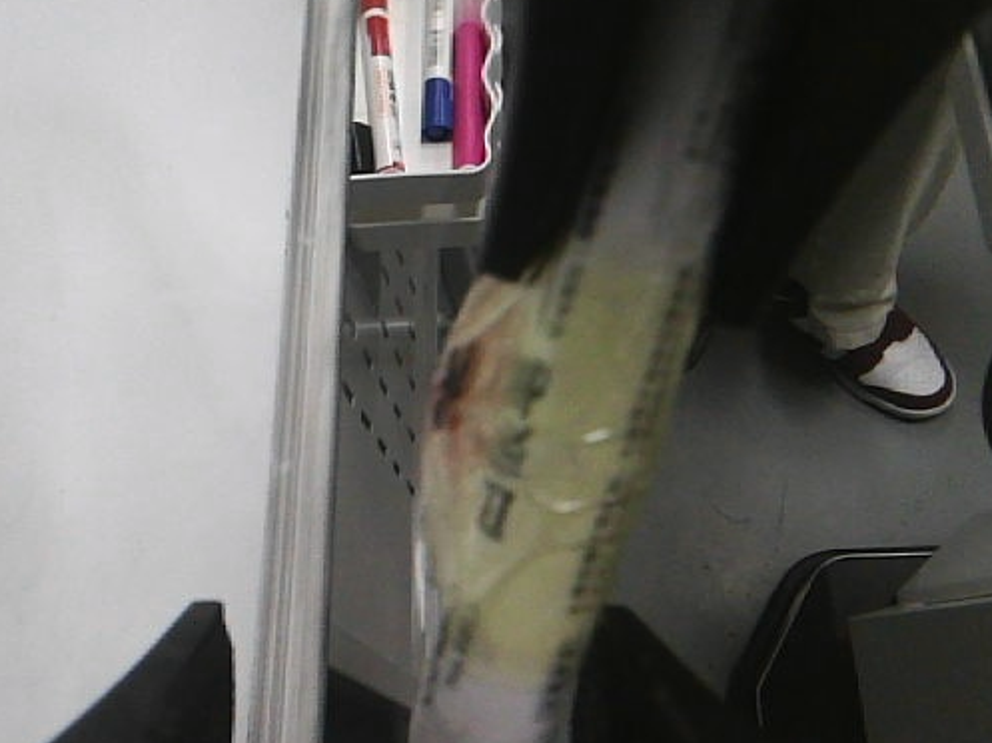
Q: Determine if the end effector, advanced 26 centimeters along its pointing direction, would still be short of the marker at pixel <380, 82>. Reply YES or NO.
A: YES
